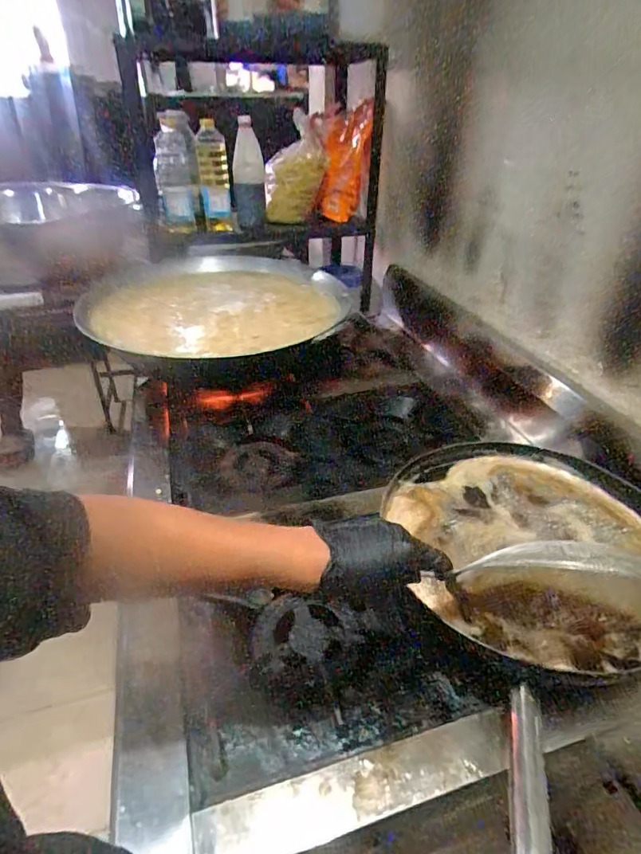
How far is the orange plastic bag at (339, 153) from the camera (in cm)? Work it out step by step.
Edges: (342, 110), (342, 224)
True size ≈ 34.6 cm
Size in pixels = 224 − 110 = 114 px
Focal length ≈ 470 px
Depth = focal length × true size ÷ size in pixels = 470 × 34.6 ÷ 114 = 142.6 cm
